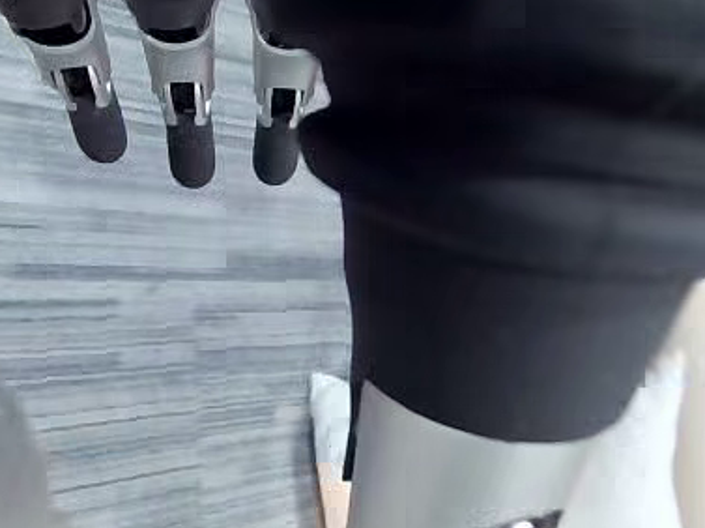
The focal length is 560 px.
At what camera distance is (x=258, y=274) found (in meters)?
0.64

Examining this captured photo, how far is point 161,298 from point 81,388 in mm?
115

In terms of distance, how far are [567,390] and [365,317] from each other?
26mm

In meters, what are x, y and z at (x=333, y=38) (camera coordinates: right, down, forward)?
(-0.002, -0.026, 0.065)

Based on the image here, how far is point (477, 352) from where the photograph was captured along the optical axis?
0.07 meters

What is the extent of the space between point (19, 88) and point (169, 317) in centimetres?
26.6

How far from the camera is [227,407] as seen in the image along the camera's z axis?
60.5 cm

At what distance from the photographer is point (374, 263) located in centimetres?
7.3

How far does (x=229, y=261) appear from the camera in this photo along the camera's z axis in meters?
0.62

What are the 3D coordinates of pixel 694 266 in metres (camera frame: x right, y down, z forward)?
(0.037, 0.000, 0.065)

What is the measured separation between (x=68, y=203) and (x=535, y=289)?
21.97 inches

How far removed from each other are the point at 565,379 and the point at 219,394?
572 millimetres

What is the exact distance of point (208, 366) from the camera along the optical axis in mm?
597

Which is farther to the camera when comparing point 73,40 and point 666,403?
point 666,403

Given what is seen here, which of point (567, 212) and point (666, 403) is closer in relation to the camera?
point (567, 212)

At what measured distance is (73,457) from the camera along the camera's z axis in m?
0.51

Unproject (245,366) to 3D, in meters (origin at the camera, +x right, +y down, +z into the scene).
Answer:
(-0.121, 0.114, 0.622)

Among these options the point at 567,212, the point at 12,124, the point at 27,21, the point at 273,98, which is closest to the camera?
the point at 567,212

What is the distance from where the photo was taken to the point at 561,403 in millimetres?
71

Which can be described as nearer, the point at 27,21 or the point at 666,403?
the point at 27,21

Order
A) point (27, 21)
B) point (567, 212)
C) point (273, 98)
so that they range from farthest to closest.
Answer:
point (273, 98)
point (27, 21)
point (567, 212)

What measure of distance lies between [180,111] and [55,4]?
0.07 meters

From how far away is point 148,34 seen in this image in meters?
0.13
